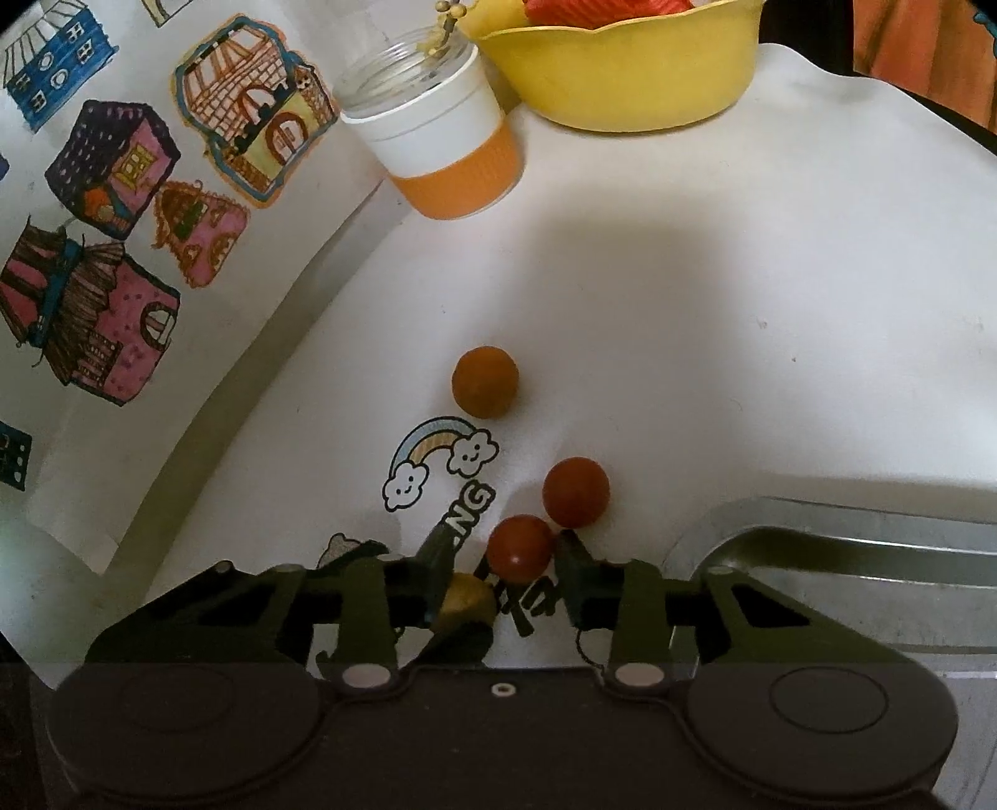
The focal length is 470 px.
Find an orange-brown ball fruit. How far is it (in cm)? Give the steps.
Position in the image: (485, 382)
Edge pixels: (485, 346), (485, 419)
Size in the image = 419 - 346 = 73 px
True size ≈ 3.1 cm
Depth = focal length · true size / size in the image = 470 · 3.1 / 73 = 20.0 cm
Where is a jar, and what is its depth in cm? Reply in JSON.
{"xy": [430, 118], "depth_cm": 19.6}
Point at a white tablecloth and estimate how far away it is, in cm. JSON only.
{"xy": [716, 299], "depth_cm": 18.8}
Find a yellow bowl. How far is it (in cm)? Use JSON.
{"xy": [623, 81], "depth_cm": 19.1}
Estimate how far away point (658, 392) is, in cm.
18.2
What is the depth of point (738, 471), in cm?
15.9
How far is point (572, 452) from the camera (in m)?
0.186
